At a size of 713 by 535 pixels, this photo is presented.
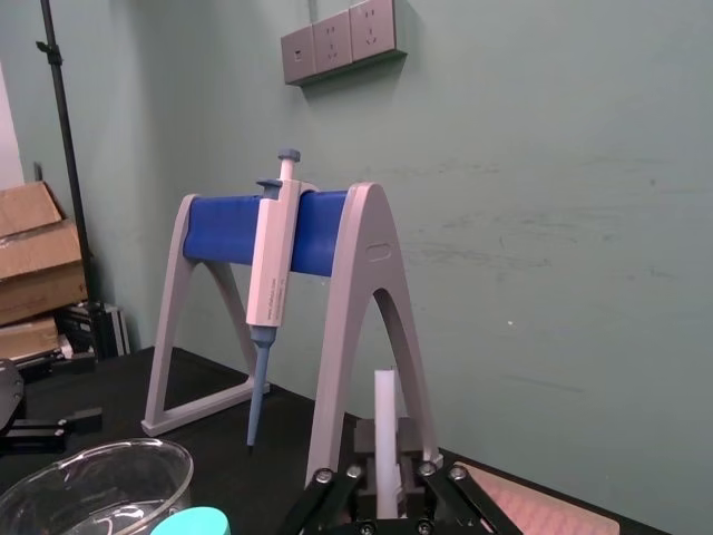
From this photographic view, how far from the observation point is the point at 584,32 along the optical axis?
1.793ft

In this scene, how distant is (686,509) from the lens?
56.7cm

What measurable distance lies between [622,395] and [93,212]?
1755mm

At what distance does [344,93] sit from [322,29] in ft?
0.360

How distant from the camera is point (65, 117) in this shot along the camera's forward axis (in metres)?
0.971

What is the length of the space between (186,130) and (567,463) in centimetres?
112.3

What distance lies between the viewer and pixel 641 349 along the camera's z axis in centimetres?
56.7

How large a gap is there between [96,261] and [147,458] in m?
1.695

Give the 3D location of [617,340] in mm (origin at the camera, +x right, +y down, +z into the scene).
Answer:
(343, 88, 582)

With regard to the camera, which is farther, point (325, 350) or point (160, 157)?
point (160, 157)

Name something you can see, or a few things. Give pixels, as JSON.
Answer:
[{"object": "rod", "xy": [388, 435]}]

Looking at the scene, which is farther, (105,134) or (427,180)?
(105,134)

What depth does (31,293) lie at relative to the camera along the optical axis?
1512 mm

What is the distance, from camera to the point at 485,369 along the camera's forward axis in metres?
0.715

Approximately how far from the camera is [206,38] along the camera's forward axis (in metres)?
1.022

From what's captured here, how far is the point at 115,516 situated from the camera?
26.3 cm

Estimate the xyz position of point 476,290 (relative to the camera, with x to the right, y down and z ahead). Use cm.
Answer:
(18.4, 2.5, 70.0)

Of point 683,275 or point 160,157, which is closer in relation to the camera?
point 683,275
